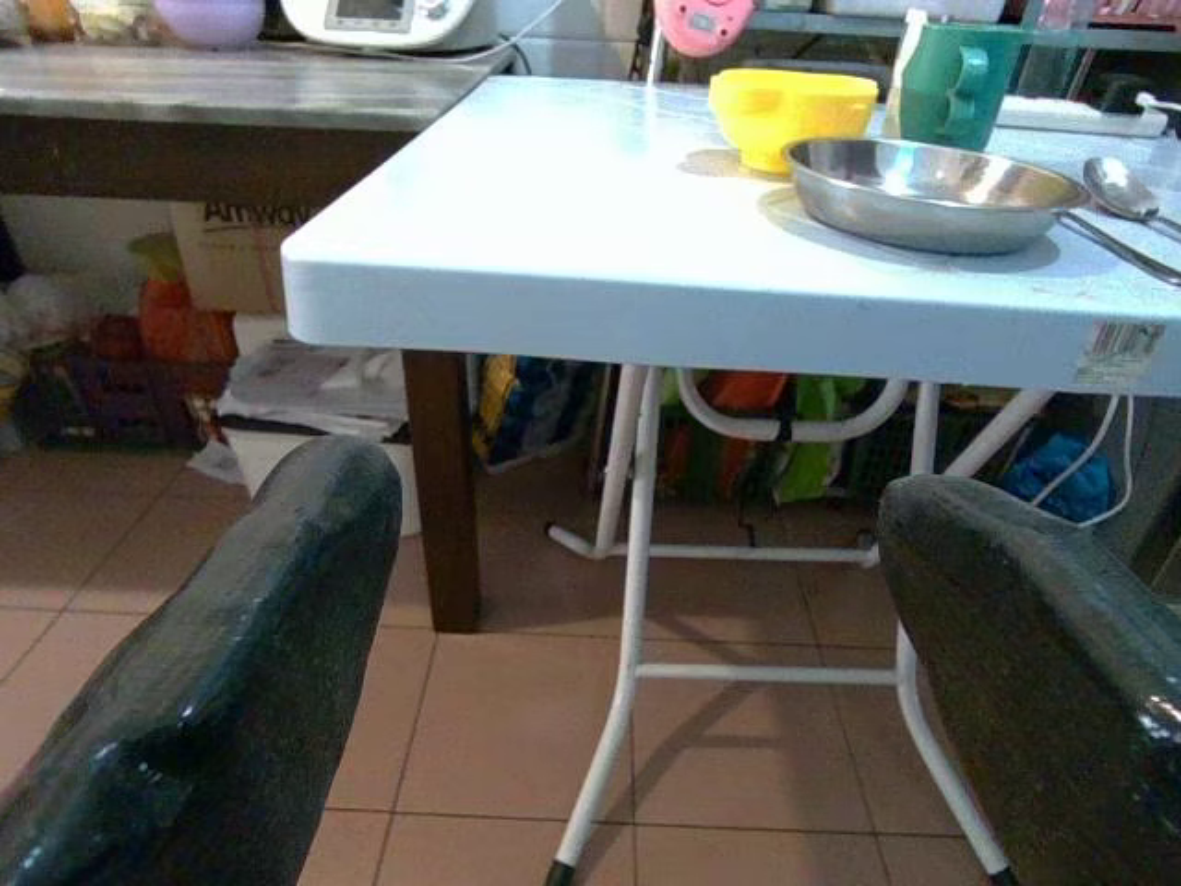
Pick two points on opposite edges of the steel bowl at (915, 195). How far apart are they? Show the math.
Physical size ≈ 12.5 cm
Opposite edges: (795, 177), (1054, 217)
Apparent size = √((1054 − 795)² + (217 − 177)²) = 262 px
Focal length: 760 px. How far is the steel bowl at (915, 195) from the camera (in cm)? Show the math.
Depth = focal length × physical size / apparent size = 760 × 12.5 / 262 = 36.3 cm
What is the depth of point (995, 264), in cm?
36.7
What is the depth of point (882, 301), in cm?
32.2
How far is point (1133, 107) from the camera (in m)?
0.781
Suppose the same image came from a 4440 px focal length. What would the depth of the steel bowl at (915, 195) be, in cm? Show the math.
Depth = focal length × physical size / apparent size = 4440 × 12.5 / 262 = 211.8 cm
